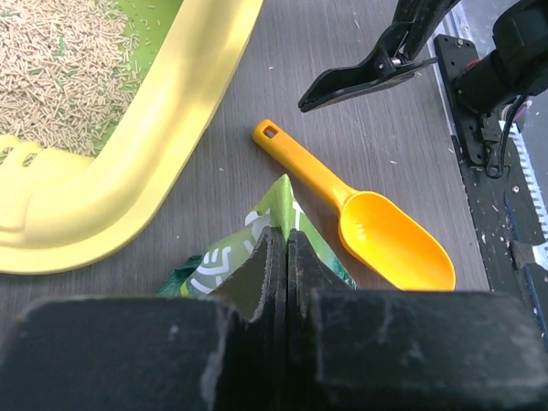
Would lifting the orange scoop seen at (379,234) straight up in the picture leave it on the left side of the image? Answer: no
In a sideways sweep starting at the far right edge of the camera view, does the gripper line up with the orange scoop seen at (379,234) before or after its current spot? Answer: before
